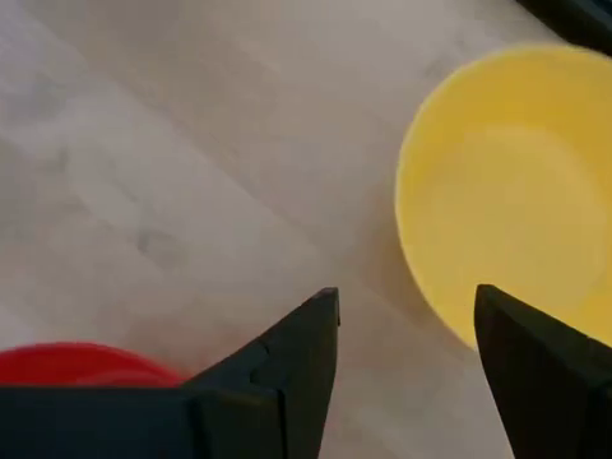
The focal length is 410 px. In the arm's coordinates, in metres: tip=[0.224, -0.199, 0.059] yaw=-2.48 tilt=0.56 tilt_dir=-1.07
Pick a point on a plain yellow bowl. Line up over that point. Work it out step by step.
Plain yellow bowl: at (556, 198)
Going straight down, the gripper lands at: (372, 305)
Gap right in the image ≈ 0.086 m
Gap up in the image ≈ 0.050 m
Image right, in the arm's axes = (cos(yaw), sin(yaw)) = (cos(-2.48), sin(-2.48)) = (-0.789, -0.614)
Image up, in the arm's axes = (-sin(yaw), cos(yaw)) = (0.614, -0.789)
Move = gap right * image right + gap up * image up = 0.086 * (-0.789, -0.614) + 0.050 * (0.614, -0.789) = (-0.037, -0.092) m
New position = tip + move = (0.224, -0.199) + (-0.037, -0.092) = (0.187, -0.291) m
Distance to move = sqrt((-0.037)^2 + (-0.092)^2) = 0.099 m
Lined up to begin with (within 0.02 m)? 0.099 >= 0.02, so no
